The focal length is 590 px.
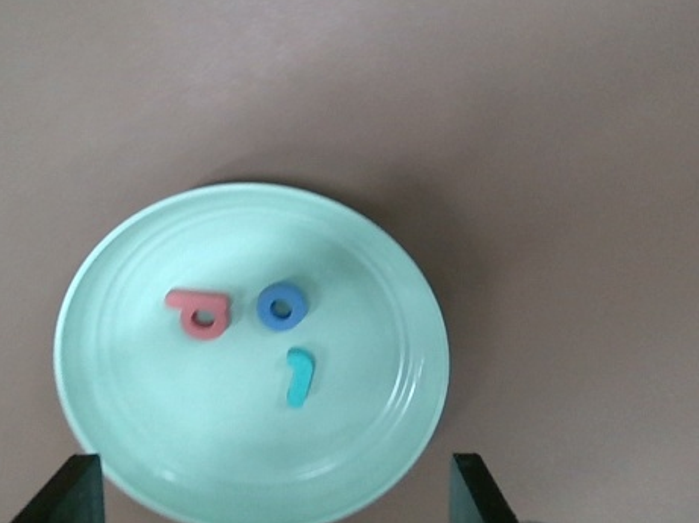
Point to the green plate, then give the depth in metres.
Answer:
(115, 375), 0.304 metres

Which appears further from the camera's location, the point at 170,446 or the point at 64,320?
the point at 170,446

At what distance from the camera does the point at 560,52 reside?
0.28 meters

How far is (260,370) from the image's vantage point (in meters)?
0.32

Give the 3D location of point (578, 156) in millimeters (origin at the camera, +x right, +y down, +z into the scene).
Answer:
(115, -53, 301)

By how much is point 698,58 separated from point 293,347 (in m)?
0.25

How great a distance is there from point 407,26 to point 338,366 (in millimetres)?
175

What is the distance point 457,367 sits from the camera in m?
0.33

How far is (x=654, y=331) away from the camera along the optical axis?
13.12 inches

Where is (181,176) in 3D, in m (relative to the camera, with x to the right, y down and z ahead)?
(-0.084, -0.042, 0.288)

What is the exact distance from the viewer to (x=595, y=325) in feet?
1.08

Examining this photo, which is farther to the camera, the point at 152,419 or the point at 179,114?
the point at 152,419

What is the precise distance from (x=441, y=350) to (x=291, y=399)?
8.4cm

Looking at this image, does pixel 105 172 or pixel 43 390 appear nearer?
pixel 105 172

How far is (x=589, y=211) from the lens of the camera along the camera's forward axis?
12.20 inches

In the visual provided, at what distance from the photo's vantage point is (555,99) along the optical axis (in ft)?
0.96

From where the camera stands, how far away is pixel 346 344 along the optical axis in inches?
12.35

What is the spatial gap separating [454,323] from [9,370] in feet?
0.80
